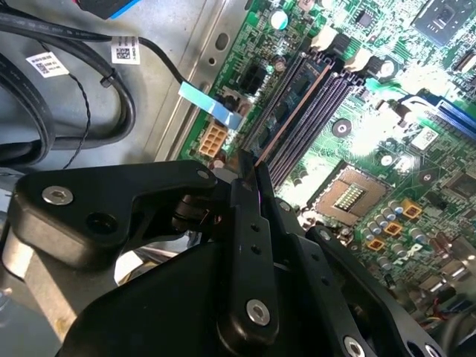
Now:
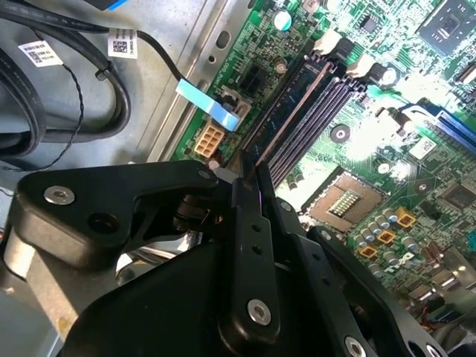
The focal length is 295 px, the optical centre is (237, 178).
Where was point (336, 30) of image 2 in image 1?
[332, 26]
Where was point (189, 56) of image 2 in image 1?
[190, 60]
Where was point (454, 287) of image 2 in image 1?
[465, 277]
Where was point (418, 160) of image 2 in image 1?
[421, 150]
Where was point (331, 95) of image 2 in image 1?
[330, 90]
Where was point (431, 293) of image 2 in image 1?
[441, 284]
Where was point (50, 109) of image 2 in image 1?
[59, 118]
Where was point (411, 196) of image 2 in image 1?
[416, 187]
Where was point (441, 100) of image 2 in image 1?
[440, 89]
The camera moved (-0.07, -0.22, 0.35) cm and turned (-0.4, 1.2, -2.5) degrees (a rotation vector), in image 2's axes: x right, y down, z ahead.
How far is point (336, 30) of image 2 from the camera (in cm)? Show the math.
Match in image 1: (332, 26)
Lens distortion: small
Without the rotation = (332, 26) rotated by (0.4, -1.2, 2.5) degrees = (332, 29)
Parallax in x = 332 - 336 = -4 px, too small to triangulate
Depth by eye ≈ 14.5 cm
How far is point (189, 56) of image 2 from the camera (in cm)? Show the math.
Match in image 1: (190, 60)
Lens distortion: small
Without the rotation = (190, 60) rotated by (0.4, -1.2, 2.5) degrees = (189, 55)
Parallax in y = 55 - 56 = -1 px, too small to triangulate
Depth by eye ≈ 16.3 cm
